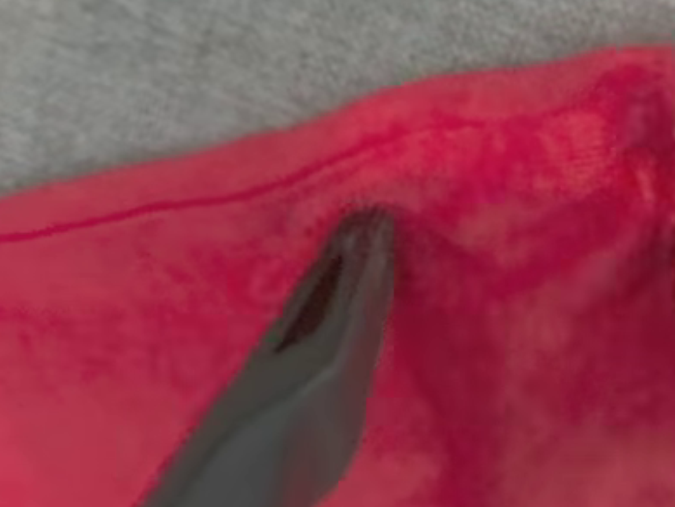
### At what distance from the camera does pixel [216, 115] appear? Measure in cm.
11.0

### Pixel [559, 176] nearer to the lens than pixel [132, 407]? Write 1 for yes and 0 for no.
1

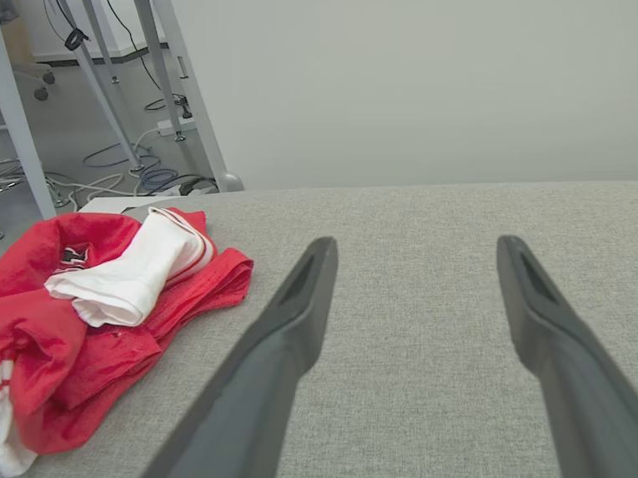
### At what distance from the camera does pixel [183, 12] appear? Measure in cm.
63.4

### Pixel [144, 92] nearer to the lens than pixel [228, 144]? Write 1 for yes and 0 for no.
0

